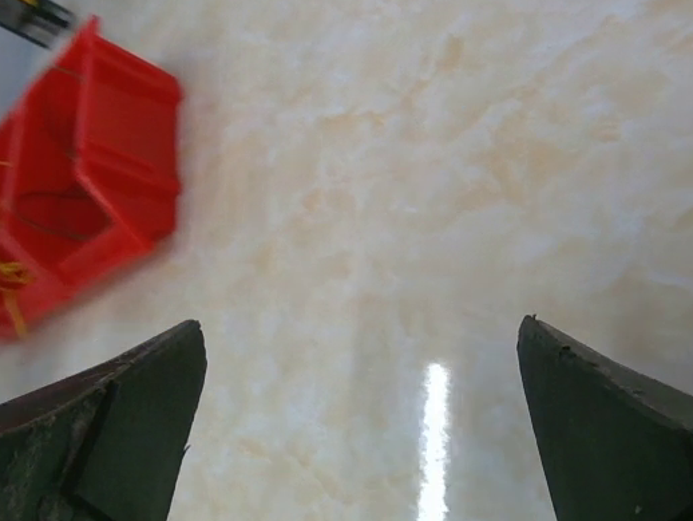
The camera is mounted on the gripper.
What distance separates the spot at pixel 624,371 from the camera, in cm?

10.2 centimeters

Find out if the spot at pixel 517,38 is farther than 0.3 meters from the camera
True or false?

false

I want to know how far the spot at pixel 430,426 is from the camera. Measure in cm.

22.8 centimeters

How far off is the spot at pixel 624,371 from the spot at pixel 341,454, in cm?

17.9 centimeters

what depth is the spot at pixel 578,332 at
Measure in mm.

195 millimeters

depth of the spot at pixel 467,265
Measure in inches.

9.2 inches

